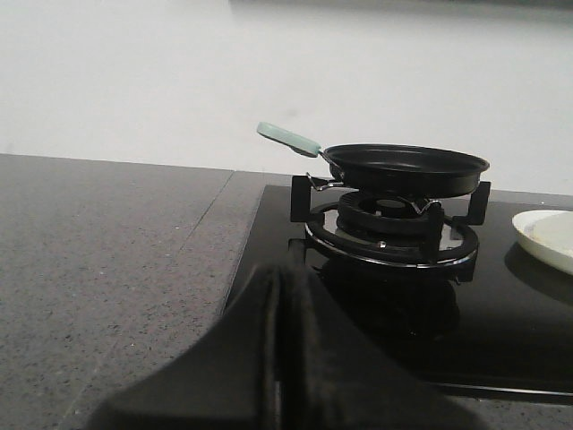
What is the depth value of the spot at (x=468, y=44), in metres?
0.683
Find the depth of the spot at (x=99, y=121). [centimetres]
73.9
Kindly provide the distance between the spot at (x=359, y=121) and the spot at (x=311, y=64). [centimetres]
12.2
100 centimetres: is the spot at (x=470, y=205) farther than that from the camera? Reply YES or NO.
NO.
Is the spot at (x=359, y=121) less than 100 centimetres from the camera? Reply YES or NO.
YES.
